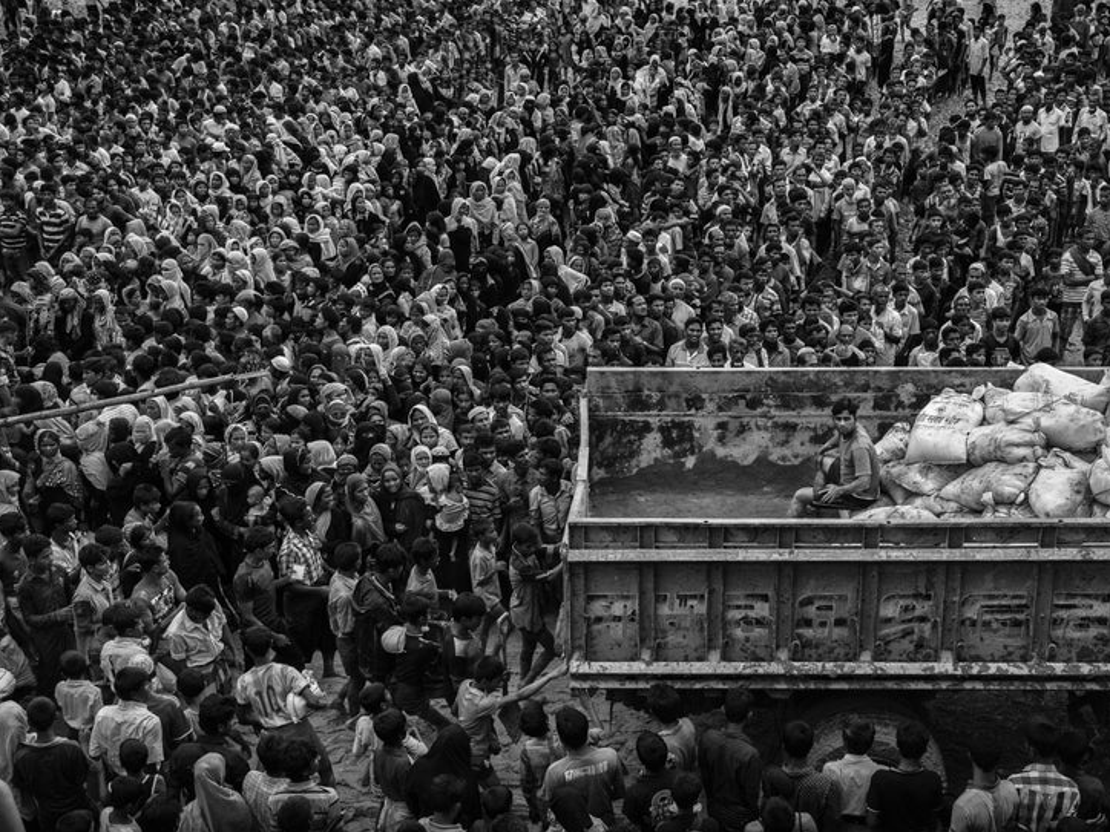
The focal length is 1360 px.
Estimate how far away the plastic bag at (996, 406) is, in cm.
909.4
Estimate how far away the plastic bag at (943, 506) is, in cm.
856.2
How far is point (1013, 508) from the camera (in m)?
8.34
